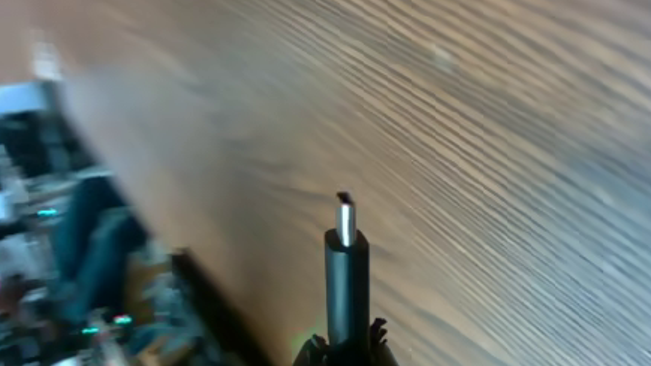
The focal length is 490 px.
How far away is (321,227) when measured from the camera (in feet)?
0.817

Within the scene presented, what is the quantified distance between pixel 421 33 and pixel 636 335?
0.113 meters

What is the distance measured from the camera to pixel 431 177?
0.577ft

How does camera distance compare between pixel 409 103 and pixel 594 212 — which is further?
pixel 409 103

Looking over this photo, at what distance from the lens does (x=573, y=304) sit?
146 millimetres

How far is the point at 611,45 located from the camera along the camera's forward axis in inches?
4.46

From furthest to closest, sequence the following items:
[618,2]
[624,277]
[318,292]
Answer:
1. [318,292]
2. [624,277]
3. [618,2]

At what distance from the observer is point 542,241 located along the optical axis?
147 mm

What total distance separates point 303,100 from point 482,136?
0.096 meters

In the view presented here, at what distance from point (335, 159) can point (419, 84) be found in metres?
0.064

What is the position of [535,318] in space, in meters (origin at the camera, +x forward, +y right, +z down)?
(0.160, 0.071, 0.046)

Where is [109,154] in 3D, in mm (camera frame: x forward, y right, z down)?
(545, -234, -31)

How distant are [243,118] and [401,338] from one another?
0.473 ft

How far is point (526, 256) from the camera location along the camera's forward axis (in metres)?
0.154

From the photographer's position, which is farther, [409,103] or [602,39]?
[409,103]

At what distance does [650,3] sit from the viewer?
0.341ft

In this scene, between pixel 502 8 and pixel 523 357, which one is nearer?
pixel 502 8

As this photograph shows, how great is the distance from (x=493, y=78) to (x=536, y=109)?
0.054ft

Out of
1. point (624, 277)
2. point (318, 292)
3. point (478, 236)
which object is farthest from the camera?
point (318, 292)

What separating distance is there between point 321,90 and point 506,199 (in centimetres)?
9.5

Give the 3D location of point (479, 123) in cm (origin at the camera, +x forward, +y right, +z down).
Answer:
(15.1, 4.9, -1.9)

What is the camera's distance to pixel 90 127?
1.868 ft

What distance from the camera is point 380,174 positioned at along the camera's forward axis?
0.648 ft
